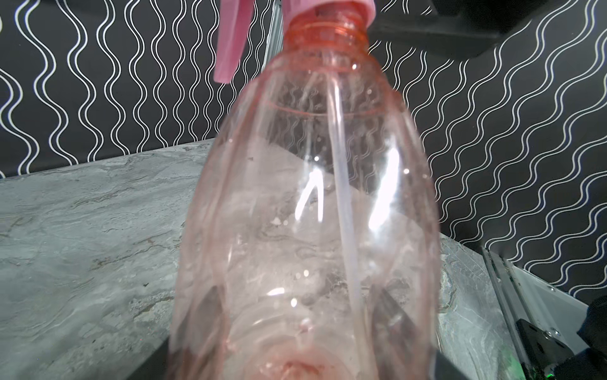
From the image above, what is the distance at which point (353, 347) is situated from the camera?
6.5cm

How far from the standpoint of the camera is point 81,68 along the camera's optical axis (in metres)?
0.32

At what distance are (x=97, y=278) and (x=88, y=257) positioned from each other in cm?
3.1

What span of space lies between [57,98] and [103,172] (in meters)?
0.11

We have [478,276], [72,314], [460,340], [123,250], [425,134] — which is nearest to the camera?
[72,314]

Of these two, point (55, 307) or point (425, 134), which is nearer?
point (55, 307)

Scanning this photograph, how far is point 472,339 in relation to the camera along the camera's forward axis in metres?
0.30

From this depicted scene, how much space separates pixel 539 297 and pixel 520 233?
122mm

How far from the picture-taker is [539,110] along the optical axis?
16.20 inches

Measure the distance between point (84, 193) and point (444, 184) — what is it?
70.6cm

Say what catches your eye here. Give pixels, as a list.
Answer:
- translucent pink spray bottle [304, 203]

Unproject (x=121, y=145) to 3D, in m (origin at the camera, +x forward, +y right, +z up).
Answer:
(0.401, -0.334, 0.059)

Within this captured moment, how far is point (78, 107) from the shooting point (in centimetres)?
33.3

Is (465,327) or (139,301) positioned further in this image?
(465,327)

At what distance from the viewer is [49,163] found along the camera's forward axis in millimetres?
331

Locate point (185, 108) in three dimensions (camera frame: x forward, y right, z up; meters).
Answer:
(0.472, -0.252, 0.147)

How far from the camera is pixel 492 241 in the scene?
515 millimetres

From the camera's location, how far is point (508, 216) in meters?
0.48
